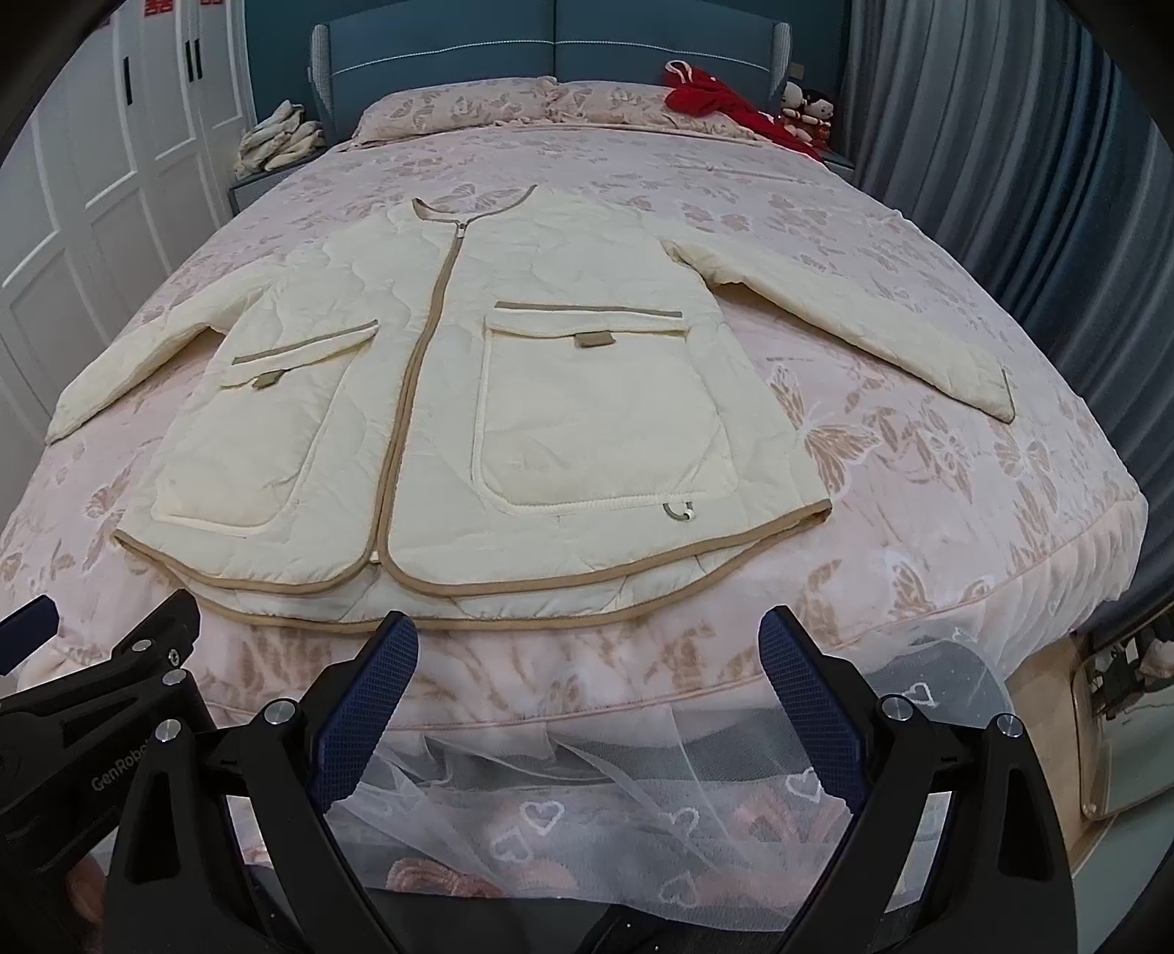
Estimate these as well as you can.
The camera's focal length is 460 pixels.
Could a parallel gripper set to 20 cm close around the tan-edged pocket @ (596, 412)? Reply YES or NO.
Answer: YES.
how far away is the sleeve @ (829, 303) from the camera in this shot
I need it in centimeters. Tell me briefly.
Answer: 41.7 cm.
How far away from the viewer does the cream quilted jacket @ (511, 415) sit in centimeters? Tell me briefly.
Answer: About 27.9 cm.
